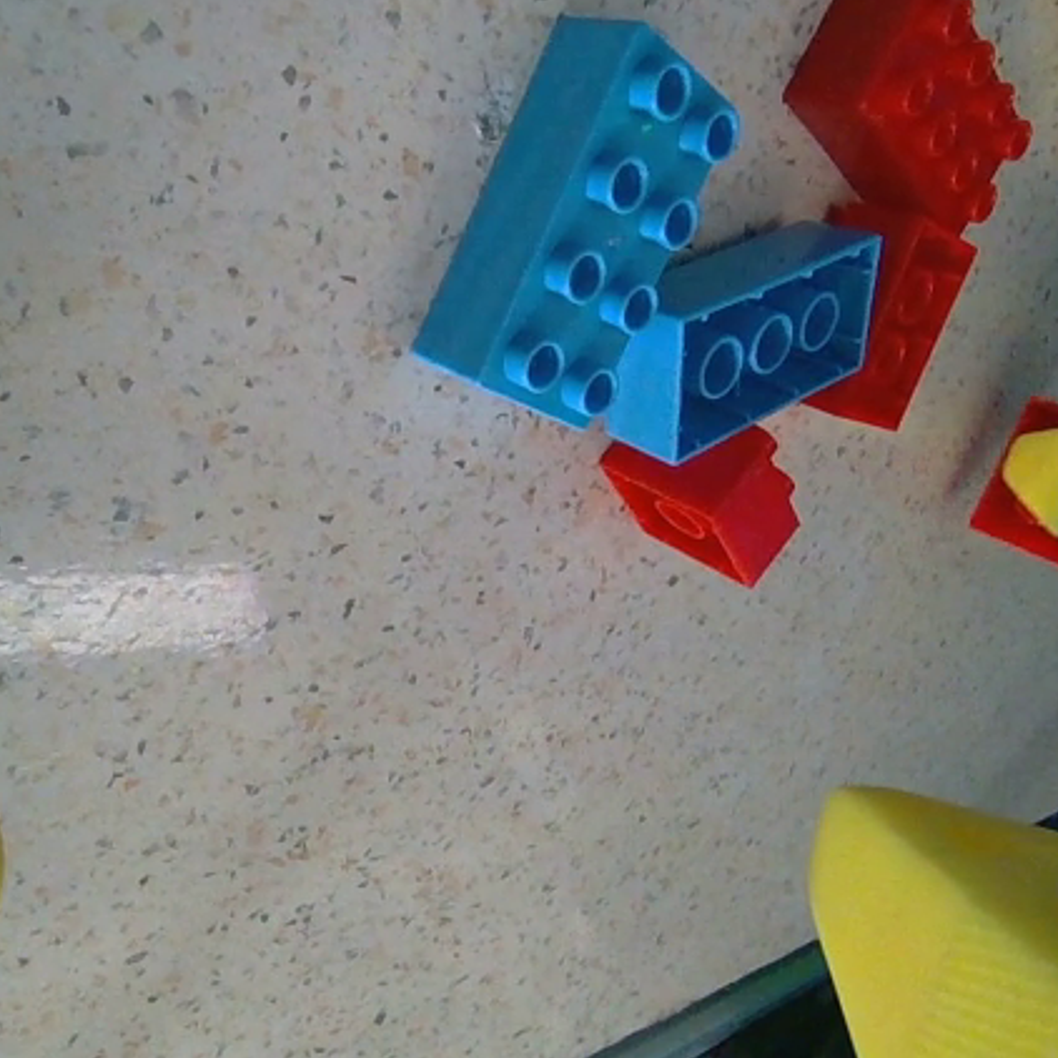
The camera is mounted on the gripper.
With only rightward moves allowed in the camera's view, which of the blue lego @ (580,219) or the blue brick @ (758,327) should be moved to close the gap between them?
the blue lego
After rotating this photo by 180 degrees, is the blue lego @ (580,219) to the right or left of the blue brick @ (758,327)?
right
